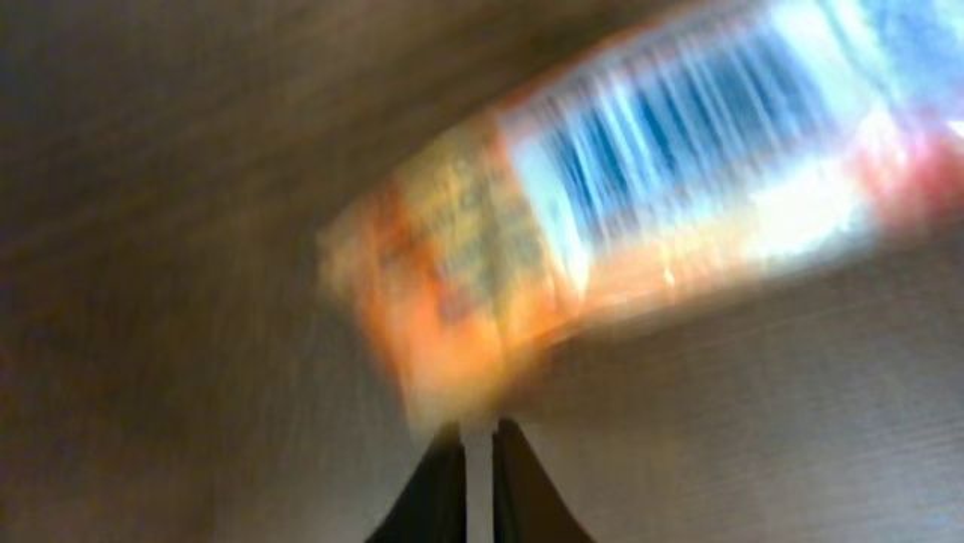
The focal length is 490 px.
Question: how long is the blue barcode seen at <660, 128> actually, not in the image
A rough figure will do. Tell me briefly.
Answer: Around 5 cm long.

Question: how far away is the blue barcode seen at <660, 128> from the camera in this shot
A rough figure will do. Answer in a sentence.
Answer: The camera is 10 cm from the blue barcode seen at <660, 128>.

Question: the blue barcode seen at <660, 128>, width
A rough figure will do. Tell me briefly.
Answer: Something like 3 cm.

